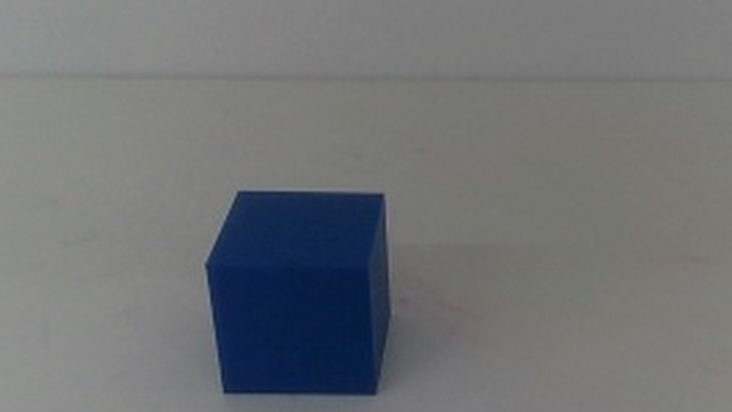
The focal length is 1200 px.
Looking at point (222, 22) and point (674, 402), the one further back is point (222, 22).
